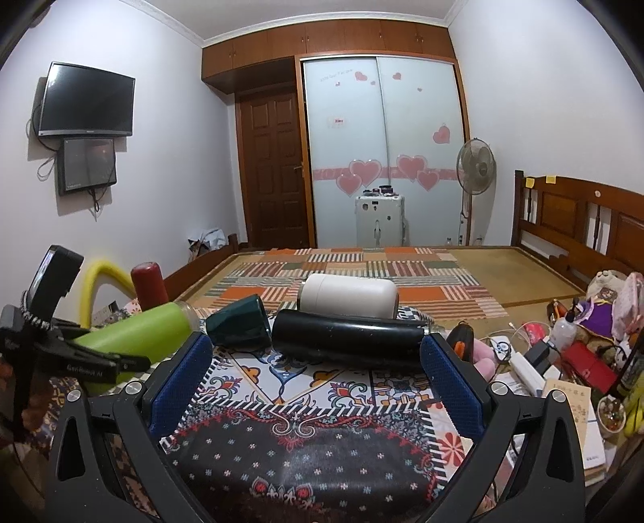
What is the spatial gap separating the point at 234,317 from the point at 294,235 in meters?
2.691

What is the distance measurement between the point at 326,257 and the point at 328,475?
121.1 centimetres

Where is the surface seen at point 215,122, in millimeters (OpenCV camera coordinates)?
(-1112, -1609, 2288)

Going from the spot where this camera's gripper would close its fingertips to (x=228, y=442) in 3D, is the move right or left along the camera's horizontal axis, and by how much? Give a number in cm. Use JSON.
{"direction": "left", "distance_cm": 8.5}

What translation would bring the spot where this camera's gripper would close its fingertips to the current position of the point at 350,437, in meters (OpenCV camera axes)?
(0.033, 0.126, 0.064)

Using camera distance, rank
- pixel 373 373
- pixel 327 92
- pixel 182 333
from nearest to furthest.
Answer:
1. pixel 182 333
2. pixel 373 373
3. pixel 327 92

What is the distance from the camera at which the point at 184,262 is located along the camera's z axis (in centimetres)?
192.2

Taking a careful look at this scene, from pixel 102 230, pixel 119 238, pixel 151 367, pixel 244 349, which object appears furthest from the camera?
pixel 119 238

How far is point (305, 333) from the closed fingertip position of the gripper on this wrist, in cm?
16.6

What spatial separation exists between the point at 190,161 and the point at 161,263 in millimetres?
996

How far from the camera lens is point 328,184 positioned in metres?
2.166

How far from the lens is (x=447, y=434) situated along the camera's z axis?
17.3 centimetres

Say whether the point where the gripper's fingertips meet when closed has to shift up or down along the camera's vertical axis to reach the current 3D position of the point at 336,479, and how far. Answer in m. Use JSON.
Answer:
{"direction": "down", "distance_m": 0.140}

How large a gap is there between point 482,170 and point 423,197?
0.683 meters

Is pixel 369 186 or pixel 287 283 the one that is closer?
pixel 287 283

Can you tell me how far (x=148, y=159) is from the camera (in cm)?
138.7

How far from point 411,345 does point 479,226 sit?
7.095ft

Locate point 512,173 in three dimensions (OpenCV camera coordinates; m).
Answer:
(1.386, -0.655, 1.237)

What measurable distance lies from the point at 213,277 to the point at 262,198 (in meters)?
1.929

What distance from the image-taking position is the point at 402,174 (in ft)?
6.638

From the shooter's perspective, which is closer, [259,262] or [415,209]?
[259,262]

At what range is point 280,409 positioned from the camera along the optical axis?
0.234 meters

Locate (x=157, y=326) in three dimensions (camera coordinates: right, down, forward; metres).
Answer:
(-0.174, 0.066, 0.231)

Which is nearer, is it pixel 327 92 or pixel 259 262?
pixel 259 262

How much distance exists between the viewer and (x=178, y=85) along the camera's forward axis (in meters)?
1.543

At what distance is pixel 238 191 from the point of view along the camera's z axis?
9.484ft

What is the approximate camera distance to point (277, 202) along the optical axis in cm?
288.2
